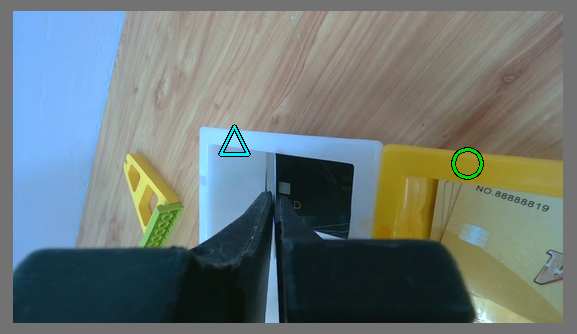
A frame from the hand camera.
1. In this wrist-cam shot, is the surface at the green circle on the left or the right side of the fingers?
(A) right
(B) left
(A) right
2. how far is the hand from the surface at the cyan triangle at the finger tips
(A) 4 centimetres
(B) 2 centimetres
(A) 4 centimetres
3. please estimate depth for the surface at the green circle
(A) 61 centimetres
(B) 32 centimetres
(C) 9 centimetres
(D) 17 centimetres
(C) 9 centimetres
